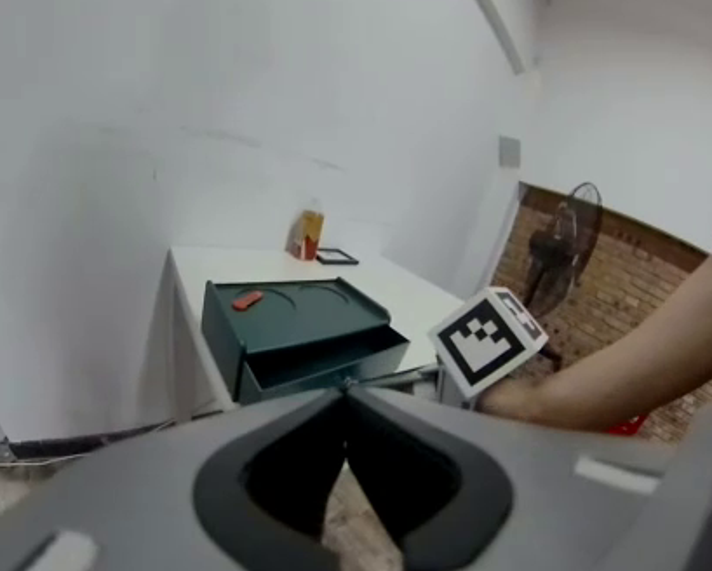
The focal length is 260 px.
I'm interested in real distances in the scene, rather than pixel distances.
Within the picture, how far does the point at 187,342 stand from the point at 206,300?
1.433ft

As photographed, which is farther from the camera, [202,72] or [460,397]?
[202,72]

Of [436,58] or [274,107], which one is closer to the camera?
[274,107]

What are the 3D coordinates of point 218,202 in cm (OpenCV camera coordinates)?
(-33.7, -20.2, 57.3)

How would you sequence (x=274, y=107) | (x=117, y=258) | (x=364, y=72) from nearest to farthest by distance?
(x=117, y=258) < (x=274, y=107) < (x=364, y=72)

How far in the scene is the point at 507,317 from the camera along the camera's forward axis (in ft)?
0.632

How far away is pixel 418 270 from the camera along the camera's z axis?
140.1 cm

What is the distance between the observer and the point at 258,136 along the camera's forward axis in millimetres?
562

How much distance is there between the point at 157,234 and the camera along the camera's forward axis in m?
0.503

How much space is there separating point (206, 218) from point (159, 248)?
135mm

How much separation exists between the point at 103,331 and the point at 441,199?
1.421 meters

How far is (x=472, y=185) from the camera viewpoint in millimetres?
1427

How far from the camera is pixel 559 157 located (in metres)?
1.351

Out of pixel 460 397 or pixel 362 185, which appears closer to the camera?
pixel 460 397

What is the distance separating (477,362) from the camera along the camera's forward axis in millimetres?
194

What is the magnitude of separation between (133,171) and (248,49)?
382 millimetres

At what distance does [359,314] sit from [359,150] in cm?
61.7

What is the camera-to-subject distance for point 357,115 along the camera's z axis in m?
0.720

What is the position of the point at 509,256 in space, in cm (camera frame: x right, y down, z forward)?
(110.9, -19.3, 176.7)

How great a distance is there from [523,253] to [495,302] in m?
1.864

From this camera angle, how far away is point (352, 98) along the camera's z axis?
0.677 m

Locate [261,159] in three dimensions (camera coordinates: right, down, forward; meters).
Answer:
(-0.237, -0.322, 0.596)

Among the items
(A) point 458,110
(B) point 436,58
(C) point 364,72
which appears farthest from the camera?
(A) point 458,110
